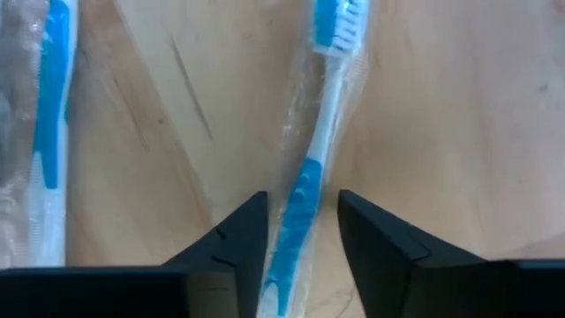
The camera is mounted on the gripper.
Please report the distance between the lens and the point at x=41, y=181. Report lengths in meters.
I'd estimate 0.102 meters.
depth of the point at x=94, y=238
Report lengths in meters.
Approximately 0.112 meters.
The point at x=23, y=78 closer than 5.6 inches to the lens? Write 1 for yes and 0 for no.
1
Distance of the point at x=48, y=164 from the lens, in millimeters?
Close to 98 millimeters.
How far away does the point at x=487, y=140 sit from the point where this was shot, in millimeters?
The depth is 111 millimeters.
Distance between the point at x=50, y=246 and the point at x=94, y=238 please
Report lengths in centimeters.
Looks like 1.5 centimeters.
